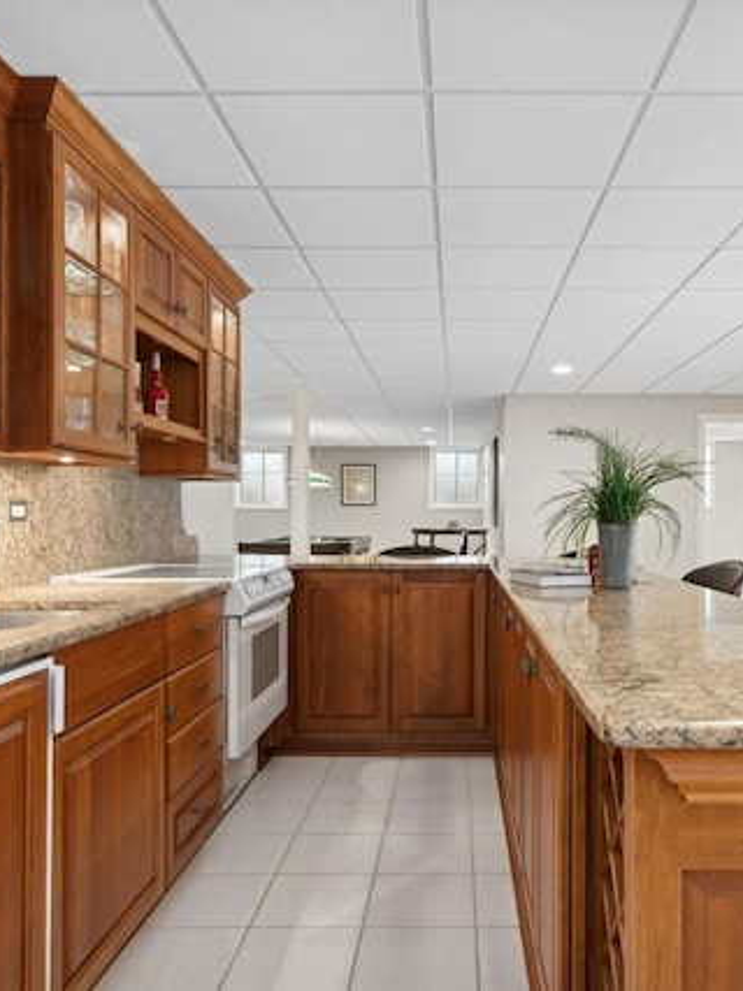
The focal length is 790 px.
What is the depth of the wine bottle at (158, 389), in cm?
317.8
